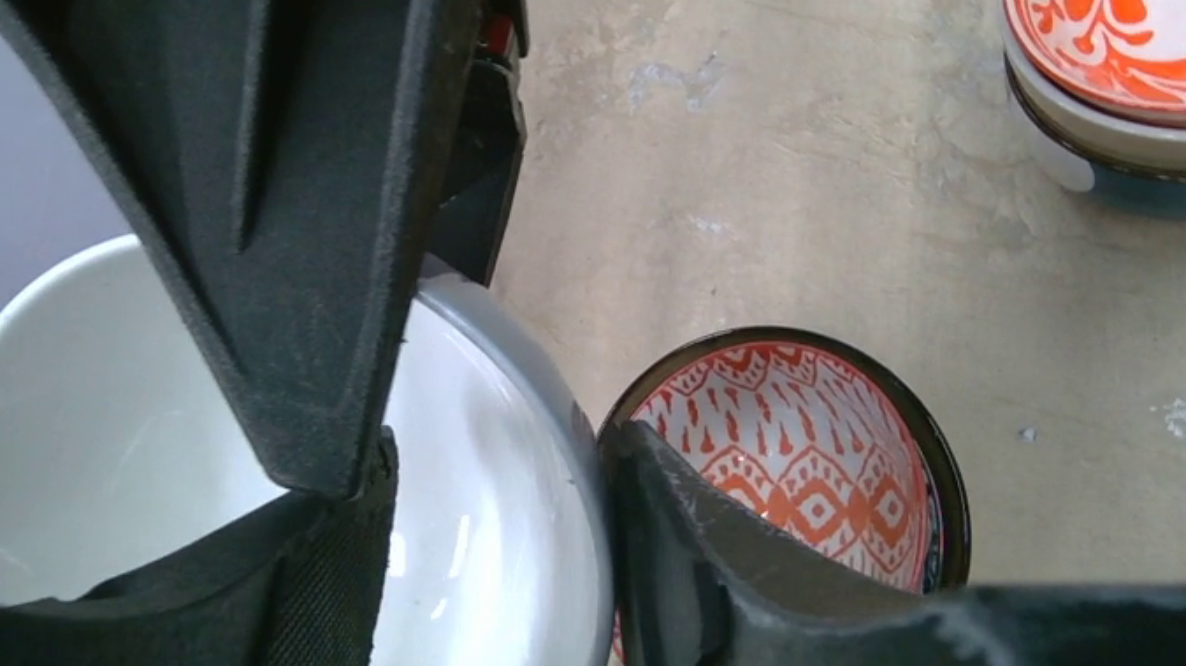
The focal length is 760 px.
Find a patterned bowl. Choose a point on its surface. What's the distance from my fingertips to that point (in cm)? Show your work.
Where the fingertips would meet: at (514, 439), depth ≈ 14.8 cm
Patterned bowl: at (788, 417), depth ≈ 27.2 cm
Forward = object depth − fingertip depth = 27.2 − 14.8 = 12.4 cm
Right of the fingertips ≈ 9.2 cm
Down from the fingertips ≈ 1.3 cm
Distance = √(forward² + right² + down²) = √(12.4² + 9.2² + 1.3²) = 15.5 cm
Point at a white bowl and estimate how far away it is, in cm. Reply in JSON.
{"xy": [101, 470], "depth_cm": 15.2}
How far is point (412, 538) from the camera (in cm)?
15.6
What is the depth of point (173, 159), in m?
0.100
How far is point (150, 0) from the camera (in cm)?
10.2
